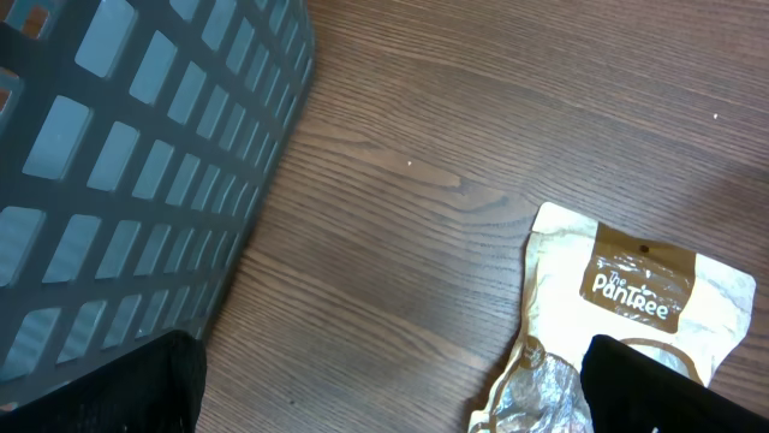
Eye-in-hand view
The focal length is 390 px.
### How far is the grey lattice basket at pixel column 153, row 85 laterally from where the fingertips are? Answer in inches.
Roughly 3.5 in left for the grey lattice basket at pixel column 153, row 85.

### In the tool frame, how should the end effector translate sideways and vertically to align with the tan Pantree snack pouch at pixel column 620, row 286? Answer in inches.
The alignment correction needed for the tan Pantree snack pouch at pixel column 620, row 286 in gripper coordinates is 6.6 in right and 3.6 in down.

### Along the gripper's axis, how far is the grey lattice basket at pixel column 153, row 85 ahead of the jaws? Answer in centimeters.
8.6 cm forward.

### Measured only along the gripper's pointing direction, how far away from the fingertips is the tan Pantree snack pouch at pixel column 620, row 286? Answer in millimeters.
I'd say 154 mm.

